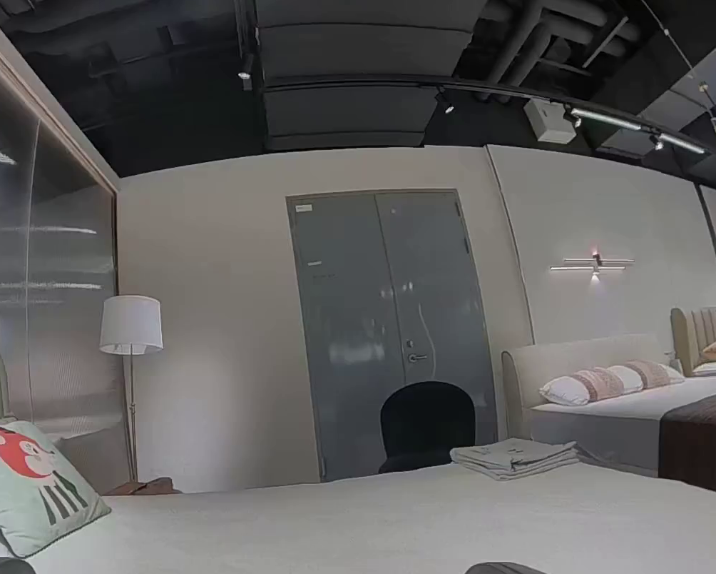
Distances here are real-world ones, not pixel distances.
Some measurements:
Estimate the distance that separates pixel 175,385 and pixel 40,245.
approximately 1.39 m
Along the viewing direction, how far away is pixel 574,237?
approximately 3.62 m
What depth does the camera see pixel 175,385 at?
approximately 2.62 m
